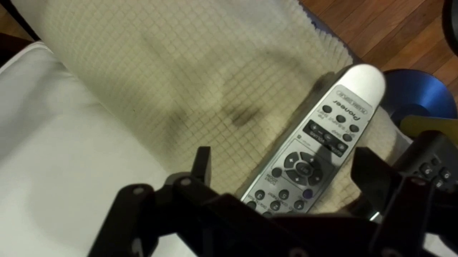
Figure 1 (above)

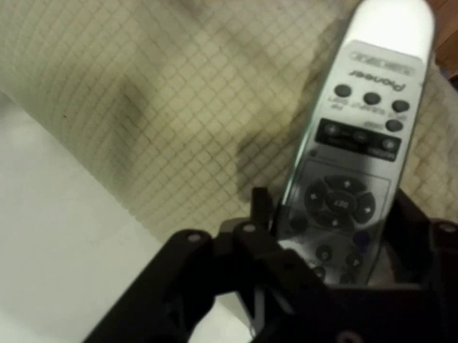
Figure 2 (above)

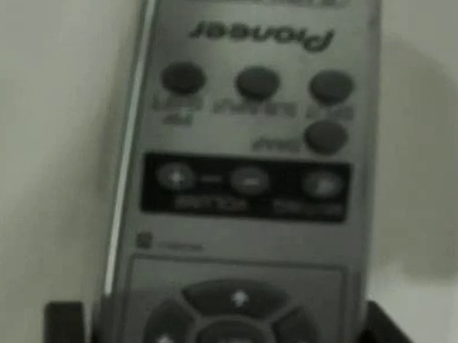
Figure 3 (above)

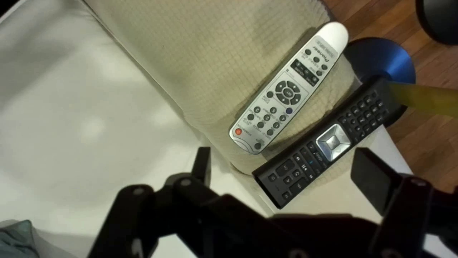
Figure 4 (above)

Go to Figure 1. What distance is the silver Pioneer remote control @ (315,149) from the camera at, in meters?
0.187 meters
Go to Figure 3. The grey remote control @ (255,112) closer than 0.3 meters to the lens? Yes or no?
Yes
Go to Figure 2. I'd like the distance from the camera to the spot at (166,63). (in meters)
0.163 meters
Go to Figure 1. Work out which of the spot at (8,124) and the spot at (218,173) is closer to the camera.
The spot at (218,173)
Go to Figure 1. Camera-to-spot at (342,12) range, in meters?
0.817 meters
